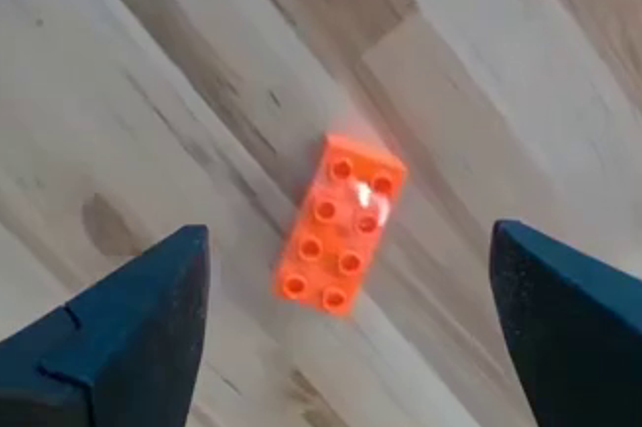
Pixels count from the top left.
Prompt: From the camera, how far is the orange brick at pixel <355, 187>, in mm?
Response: 239

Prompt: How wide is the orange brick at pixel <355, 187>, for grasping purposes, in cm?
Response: 3.2

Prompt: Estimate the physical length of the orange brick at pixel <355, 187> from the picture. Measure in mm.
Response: 66

